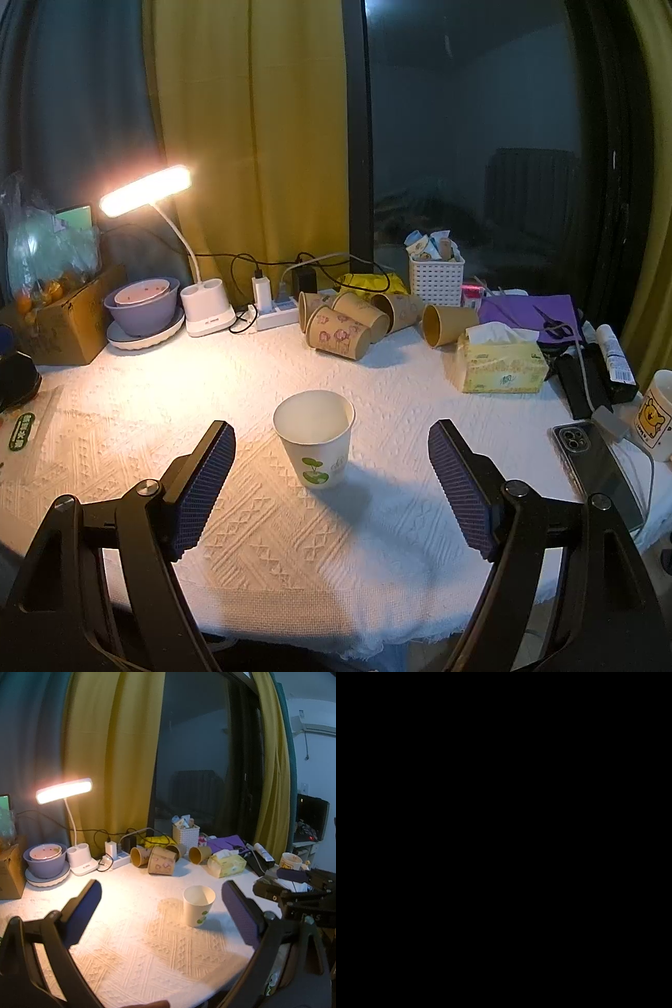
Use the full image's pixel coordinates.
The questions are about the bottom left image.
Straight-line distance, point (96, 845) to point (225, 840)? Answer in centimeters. Roughly 58.2 centimeters.
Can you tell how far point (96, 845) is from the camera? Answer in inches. 21.8 inches, roughly.
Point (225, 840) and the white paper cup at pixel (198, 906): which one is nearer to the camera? The white paper cup at pixel (198, 906), by the look of it.
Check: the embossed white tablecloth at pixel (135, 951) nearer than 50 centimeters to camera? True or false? True
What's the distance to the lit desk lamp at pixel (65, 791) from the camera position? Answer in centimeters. Somewhere near 31.7 centimeters.
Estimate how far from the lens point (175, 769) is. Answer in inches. 33.4 inches.
